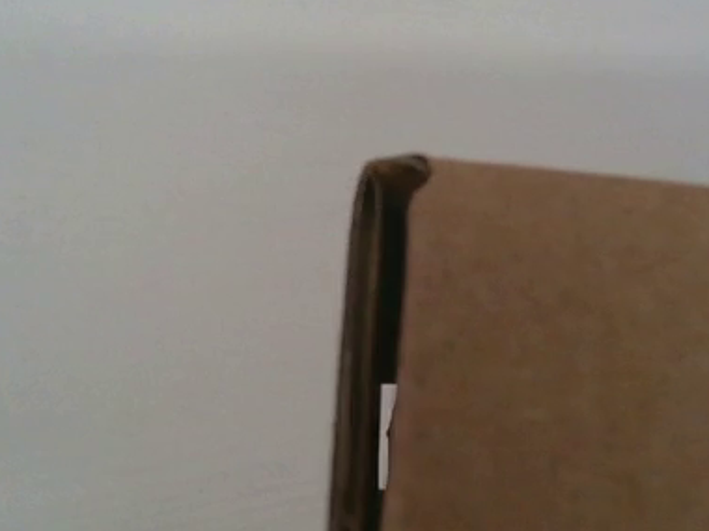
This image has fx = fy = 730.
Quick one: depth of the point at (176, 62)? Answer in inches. Somewhere near 10.1 in.
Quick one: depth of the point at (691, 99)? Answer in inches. Somewhere near 12.0 in.
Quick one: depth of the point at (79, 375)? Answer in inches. Somewhere near 8.1 in.
